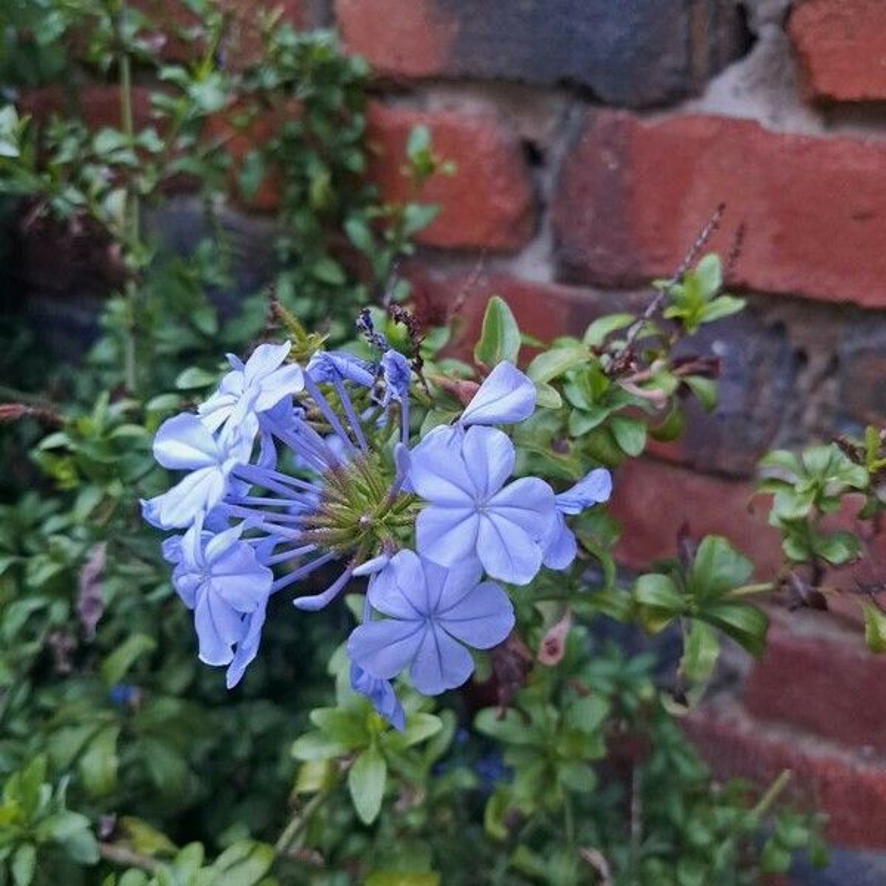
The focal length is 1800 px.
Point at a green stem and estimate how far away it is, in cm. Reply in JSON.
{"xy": [304, 817], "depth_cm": 36.4}
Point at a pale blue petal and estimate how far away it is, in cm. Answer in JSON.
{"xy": [245, 647], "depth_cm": 28.1}
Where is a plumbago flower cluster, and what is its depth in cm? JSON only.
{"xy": [361, 514], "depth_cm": 28.7}
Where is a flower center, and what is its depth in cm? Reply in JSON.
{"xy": [361, 508], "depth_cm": 28.9}
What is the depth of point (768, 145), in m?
0.376
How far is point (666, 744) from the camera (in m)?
0.410
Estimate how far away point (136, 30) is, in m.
0.436
